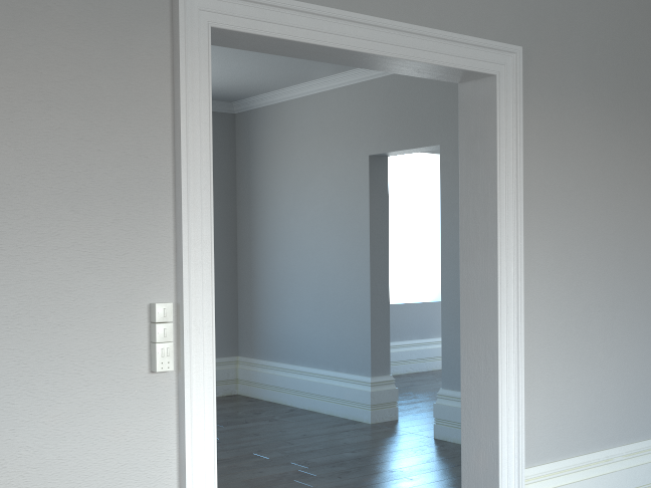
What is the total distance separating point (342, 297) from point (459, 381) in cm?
142

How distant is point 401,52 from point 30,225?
1.59 meters

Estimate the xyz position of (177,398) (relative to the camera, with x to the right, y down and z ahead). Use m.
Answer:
(-0.48, 0.50, 2.88)

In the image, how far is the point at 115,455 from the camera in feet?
9.03

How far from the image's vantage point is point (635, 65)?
174 inches

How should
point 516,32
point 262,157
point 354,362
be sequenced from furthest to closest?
point 262,157
point 354,362
point 516,32

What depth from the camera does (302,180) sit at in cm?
761

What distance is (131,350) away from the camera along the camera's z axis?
2.79m

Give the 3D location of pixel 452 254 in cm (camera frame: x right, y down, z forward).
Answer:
(88, 7, 617)

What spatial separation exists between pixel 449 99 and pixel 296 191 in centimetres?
192

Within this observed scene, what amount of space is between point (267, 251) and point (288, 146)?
38.5 inches

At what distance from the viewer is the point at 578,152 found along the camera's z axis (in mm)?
4147

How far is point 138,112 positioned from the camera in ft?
9.25

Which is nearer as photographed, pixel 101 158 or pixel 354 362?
pixel 101 158

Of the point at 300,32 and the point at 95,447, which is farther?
the point at 300,32

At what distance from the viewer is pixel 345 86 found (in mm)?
7140

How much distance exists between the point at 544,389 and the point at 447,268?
2292 millimetres

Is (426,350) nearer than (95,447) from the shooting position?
No

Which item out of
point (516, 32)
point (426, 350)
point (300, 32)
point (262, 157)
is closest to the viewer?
point (300, 32)

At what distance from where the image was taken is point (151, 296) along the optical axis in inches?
112

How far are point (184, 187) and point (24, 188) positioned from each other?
495 millimetres

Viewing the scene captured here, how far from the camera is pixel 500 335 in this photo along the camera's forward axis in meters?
3.79

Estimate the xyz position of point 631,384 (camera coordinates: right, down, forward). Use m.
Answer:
(1.52, 0.70, 4.38)
